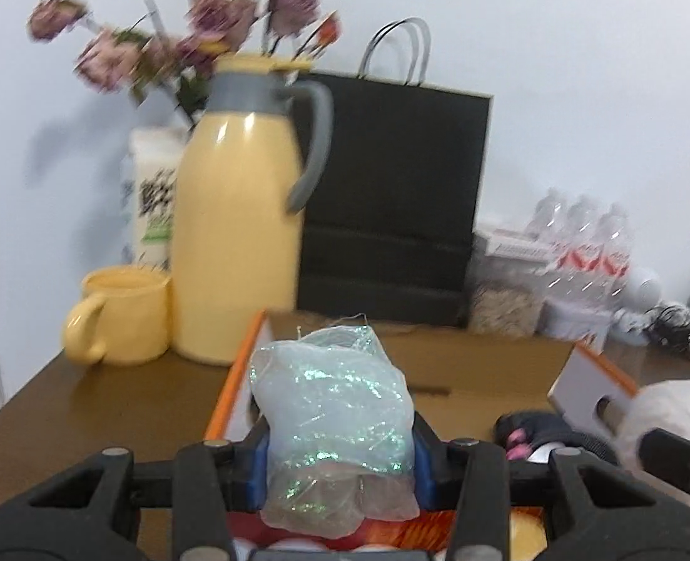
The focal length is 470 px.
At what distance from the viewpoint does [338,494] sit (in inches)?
4.77

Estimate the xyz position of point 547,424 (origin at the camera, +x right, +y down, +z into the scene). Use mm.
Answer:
(165, 115, 342)

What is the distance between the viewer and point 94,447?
0.298m

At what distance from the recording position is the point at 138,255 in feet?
1.680

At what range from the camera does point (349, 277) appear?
60.4cm

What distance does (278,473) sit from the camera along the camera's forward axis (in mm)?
121

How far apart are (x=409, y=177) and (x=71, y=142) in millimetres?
536

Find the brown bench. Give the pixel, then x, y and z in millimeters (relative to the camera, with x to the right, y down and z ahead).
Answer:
(84, 409), at (-223, 108, 344)

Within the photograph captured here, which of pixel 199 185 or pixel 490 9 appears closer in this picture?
pixel 199 185

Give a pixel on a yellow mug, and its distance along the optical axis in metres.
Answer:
(121,322), 0.420 metres

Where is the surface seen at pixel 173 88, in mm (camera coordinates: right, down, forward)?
(-213, -242, 522)

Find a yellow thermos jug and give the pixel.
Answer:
[240, 228]

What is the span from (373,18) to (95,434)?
64.2cm

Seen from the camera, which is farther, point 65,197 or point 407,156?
point 65,197

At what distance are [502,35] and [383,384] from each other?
0.688m

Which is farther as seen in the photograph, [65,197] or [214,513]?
[65,197]

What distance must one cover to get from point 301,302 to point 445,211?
21.9cm

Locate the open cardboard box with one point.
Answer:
(240, 378)

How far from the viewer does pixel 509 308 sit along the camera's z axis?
0.605 metres

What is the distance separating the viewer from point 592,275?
0.681 meters

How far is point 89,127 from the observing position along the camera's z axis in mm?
640
